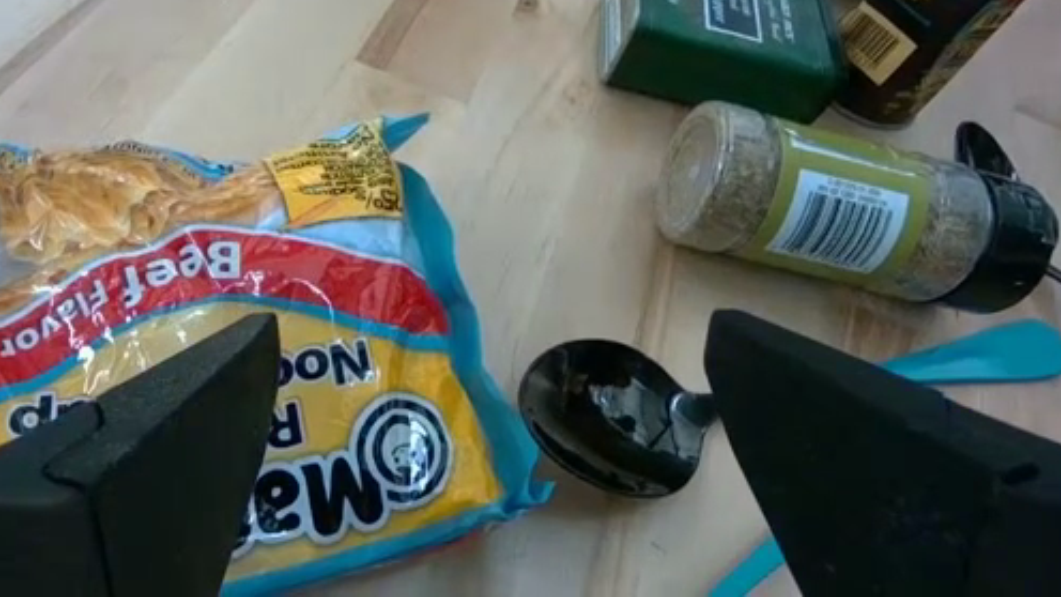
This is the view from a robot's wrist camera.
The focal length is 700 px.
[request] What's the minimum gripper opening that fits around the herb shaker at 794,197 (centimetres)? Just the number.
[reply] 4.1
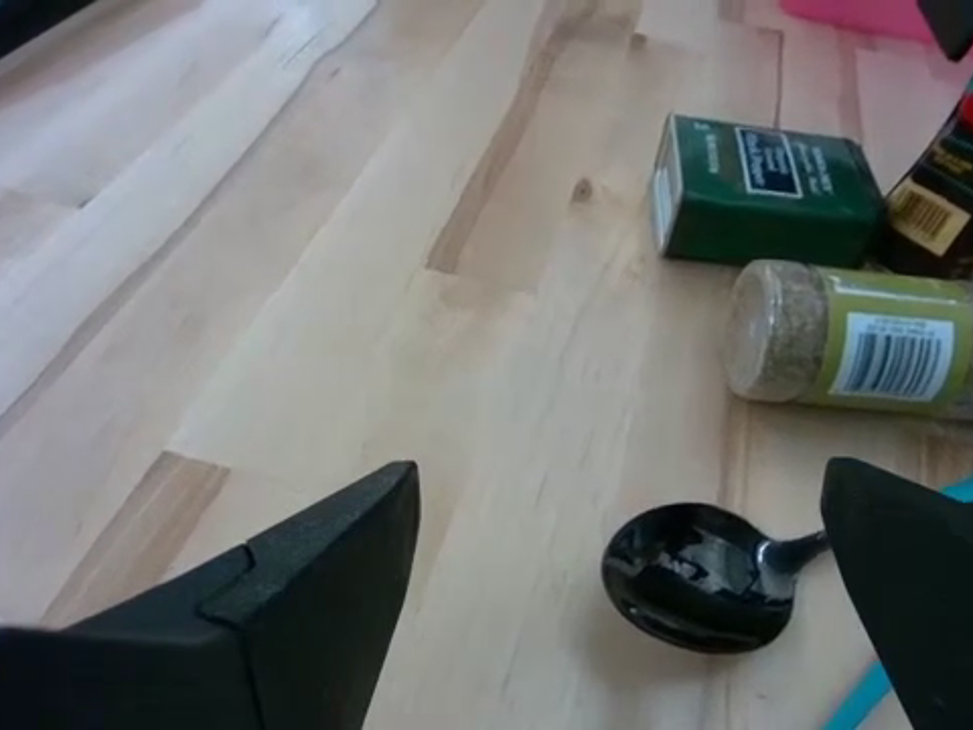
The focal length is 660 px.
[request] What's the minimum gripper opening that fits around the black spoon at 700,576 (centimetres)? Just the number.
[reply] 3.8
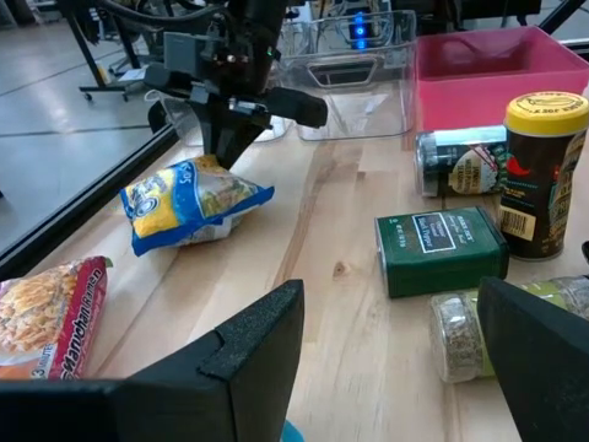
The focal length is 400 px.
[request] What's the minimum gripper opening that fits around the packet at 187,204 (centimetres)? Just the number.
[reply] 7.0
